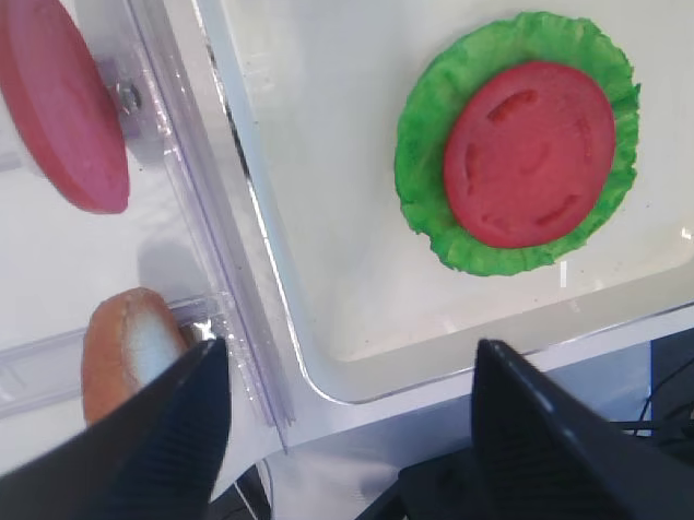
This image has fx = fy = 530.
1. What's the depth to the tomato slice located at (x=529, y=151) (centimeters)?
23.8cm
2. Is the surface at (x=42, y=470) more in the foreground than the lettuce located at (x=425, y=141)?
yes
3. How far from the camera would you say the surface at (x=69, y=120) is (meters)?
0.170m
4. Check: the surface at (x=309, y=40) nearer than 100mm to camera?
no
